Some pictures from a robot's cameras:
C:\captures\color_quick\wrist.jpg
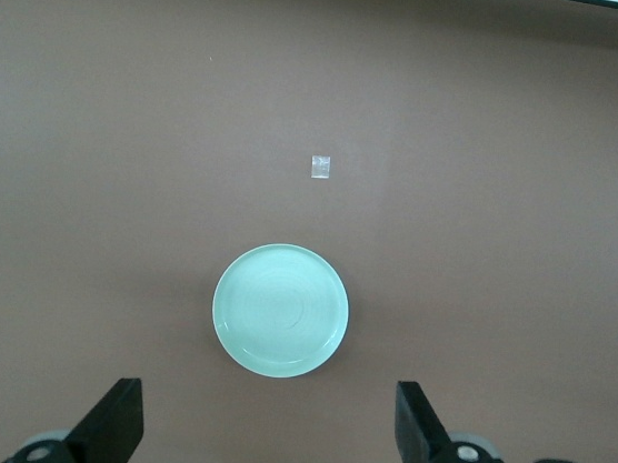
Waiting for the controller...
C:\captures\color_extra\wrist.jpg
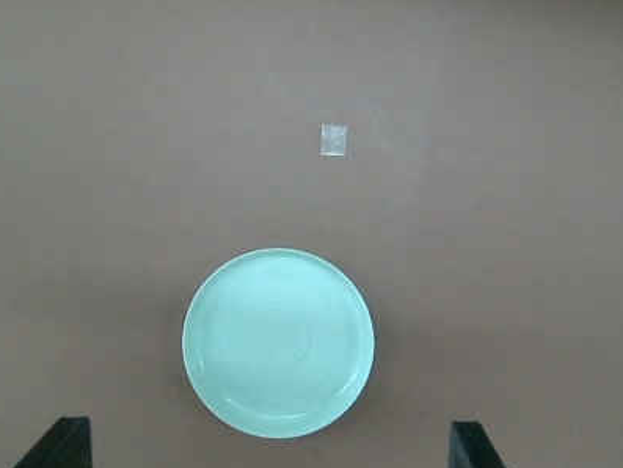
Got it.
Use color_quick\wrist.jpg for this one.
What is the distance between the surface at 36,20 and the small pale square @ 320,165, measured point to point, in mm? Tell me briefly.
The estimated distance from the small pale square @ 320,165 to the surface at 36,20 is 437 mm.
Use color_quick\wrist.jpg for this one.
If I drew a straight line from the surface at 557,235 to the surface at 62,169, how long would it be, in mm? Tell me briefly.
The estimated distance from the surface at 62,169 to the surface at 557,235 is 692 mm.
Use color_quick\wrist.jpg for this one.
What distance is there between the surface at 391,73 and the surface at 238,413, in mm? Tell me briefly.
The distance of the surface at 391,73 from the surface at 238,413 is about 520 mm.
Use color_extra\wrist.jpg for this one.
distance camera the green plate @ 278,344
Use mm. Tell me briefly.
The green plate @ 278,344 appears at a camera distance of 607 mm.
